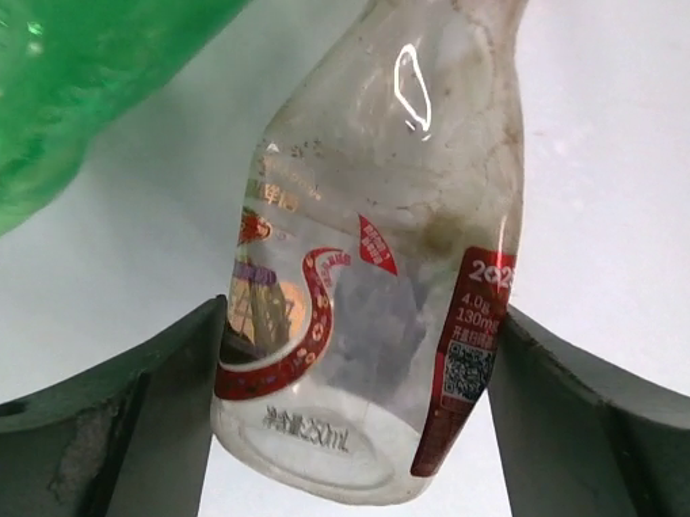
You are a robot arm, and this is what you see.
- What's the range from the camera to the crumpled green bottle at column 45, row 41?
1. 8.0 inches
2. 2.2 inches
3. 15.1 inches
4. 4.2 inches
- 4. 4.2 inches
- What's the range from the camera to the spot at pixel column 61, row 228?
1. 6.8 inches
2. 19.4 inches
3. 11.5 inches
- 1. 6.8 inches
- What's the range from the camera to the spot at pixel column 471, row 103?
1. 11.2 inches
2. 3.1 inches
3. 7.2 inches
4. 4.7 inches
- 4. 4.7 inches
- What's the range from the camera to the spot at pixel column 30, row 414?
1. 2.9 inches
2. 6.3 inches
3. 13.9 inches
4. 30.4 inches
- 1. 2.9 inches
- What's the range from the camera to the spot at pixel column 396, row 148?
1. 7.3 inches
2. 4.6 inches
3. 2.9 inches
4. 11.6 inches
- 2. 4.6 inches
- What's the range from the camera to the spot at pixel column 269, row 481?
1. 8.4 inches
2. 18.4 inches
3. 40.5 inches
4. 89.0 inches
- 1. 8.4 inches
